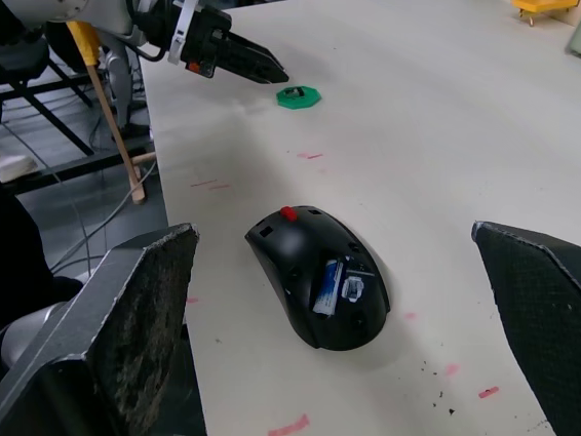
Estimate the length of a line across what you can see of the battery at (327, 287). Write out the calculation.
True size ~ 3.2 cm
Edge pixels: (322, 314), (334, 260)
Apparent size = sqrt((334 - 322)**2 + (314 - 260)**2) = 55 px
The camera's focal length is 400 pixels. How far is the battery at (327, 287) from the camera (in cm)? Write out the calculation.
Distance = focal length * true size / apparent size = 400 * 3.2 / 55 = 23.3 cm
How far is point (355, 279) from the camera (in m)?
0.225
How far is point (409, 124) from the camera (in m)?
0.394
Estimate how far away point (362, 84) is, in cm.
46.8
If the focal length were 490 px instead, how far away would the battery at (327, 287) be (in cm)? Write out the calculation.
Distance = focal length * true size / apparent size = 490 * 3.2 / 55 = 28.5 cm
